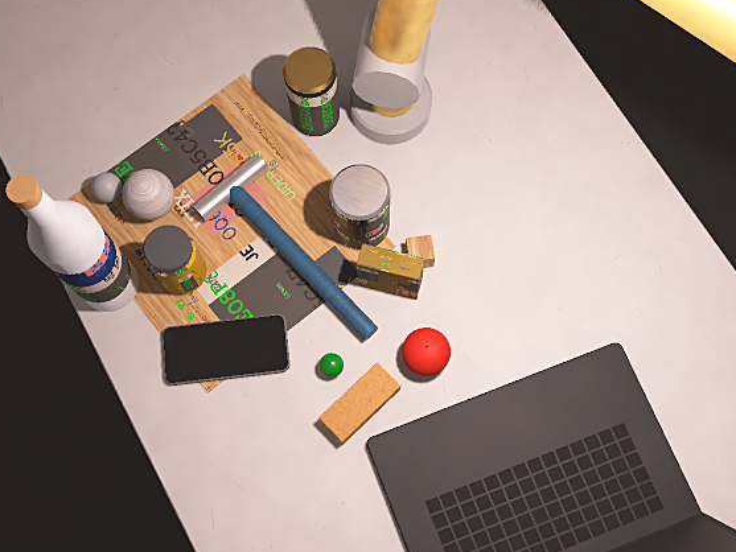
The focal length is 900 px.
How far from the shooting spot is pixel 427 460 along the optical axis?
1088 millimetres

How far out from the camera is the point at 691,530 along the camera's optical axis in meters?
1.024

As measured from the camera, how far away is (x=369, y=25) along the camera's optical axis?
112.0cm

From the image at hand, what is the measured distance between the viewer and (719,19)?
758mm

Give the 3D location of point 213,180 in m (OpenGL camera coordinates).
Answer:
(-0.209, 0.129, -1.224)

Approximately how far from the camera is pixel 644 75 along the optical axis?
211.5cm

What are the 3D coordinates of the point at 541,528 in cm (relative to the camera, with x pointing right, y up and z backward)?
(20.6, -30.1, -105.8)

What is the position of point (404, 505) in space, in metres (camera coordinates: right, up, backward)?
(0.045, -0.276, -1.071)

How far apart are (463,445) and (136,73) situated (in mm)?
686

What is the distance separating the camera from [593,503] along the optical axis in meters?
1.068

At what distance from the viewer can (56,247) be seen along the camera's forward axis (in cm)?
97.2

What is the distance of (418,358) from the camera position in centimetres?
108.8

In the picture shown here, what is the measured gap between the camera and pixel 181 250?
108.9 cm
